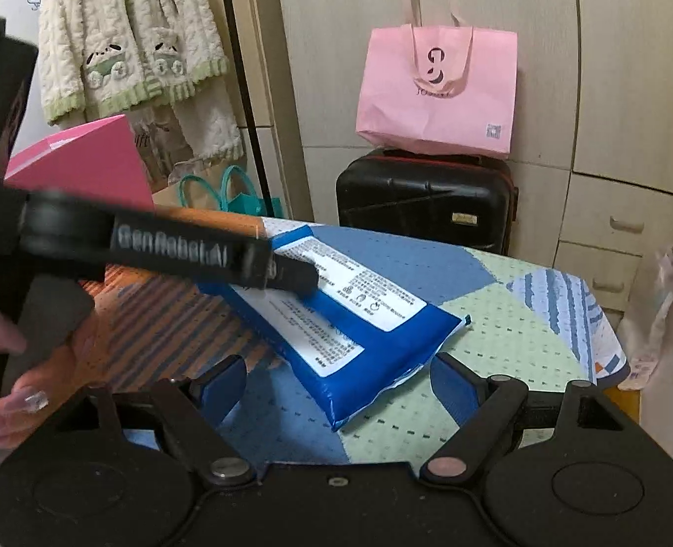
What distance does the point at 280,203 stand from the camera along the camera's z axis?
48.08 inches

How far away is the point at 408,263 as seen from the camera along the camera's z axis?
0.753 feet

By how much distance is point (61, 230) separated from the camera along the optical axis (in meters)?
0.080

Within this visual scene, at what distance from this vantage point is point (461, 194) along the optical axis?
0.637m

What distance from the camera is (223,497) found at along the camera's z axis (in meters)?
0.050

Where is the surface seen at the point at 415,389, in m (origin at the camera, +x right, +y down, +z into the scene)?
(0.034, 0.050, 0.152)

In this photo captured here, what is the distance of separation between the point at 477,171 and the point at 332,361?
2.051ft

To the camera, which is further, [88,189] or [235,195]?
[235,195]

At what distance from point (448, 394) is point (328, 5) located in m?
0.905

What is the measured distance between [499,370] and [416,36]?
718mm

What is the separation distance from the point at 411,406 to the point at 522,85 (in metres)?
0.777

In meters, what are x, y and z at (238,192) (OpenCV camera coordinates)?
(-0.334, -0.276, 1.213)

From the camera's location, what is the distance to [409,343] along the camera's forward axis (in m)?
0.155

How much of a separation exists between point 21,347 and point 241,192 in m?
1.200

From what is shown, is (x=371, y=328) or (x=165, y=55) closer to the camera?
(x=371, y=328)

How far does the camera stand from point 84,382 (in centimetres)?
16.8

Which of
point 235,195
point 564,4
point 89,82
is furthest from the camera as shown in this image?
point 235,195

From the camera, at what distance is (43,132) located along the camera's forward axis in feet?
3.470

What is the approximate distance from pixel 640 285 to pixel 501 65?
0.652m

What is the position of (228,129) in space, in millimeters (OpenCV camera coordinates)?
(-362, -482, 1135)

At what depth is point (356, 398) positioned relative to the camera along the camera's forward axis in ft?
0.447

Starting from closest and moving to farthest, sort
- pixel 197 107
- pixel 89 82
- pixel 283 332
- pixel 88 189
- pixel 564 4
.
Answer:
pixel 283 332 < pixel 88 189 < pixel 564 4 < pixel 89 82 < pixel 197 107

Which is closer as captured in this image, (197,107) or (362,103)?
(362,103)
